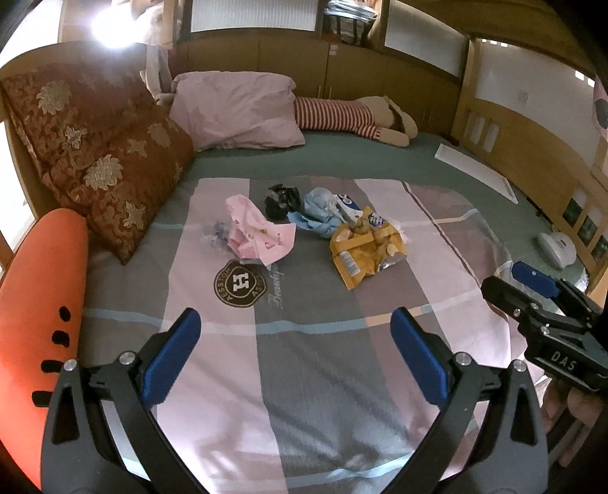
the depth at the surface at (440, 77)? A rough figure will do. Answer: 1.05 meters
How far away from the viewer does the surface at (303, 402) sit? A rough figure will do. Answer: 0.21 meters
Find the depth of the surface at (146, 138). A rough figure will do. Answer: 0.38 meters
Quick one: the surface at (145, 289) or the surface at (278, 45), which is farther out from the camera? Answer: the surface at (278, 45)
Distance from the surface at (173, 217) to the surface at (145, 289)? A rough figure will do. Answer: 0.18 meters
